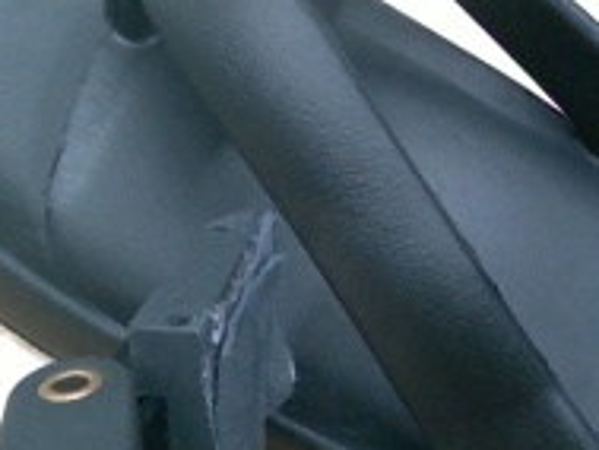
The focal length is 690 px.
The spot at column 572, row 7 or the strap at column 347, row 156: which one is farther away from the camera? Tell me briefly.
I'd go with the spot at column 572, row 7.
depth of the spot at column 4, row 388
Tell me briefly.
The camera is 15 cm from the spot at column 4, row 388.
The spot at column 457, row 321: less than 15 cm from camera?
Yes.
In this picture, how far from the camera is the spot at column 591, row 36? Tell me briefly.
Its depth is about 14 cm.
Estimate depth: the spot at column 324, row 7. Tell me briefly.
It's about 17 cm away.
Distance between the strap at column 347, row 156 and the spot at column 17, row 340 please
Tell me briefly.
8 cm or so.
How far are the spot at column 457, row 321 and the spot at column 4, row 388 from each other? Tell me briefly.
Roughly 9 cm in a straight line.
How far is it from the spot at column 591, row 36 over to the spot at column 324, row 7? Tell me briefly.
I'd say 6 cm.
